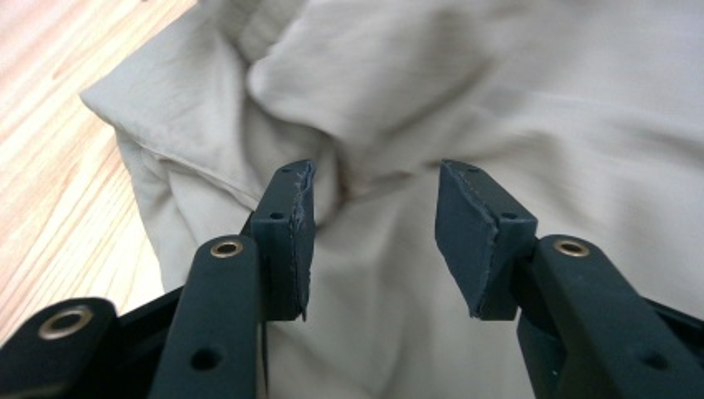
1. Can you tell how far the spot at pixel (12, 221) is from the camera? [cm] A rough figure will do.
17
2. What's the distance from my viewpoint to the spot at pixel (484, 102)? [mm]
160
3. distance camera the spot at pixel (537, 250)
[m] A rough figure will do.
0.07
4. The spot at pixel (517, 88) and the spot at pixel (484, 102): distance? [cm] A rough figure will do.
2
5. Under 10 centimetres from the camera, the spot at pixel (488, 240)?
Yes
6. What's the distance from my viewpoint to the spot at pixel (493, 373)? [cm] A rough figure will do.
10
